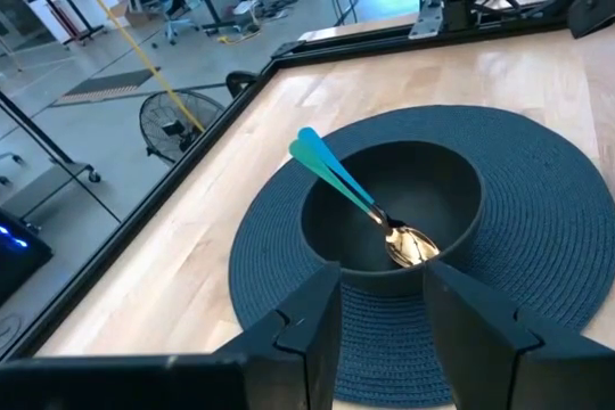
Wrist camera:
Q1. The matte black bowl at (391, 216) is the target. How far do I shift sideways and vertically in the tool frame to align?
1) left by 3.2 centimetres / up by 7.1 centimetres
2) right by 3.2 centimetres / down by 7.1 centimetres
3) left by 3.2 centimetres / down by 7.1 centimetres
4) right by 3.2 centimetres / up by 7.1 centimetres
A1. 2) right by 3.2 centimetres / down by 7.1 centimetres

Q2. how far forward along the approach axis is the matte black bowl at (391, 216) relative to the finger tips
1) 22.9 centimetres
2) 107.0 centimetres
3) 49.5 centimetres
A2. 1) 22.9 centimetres

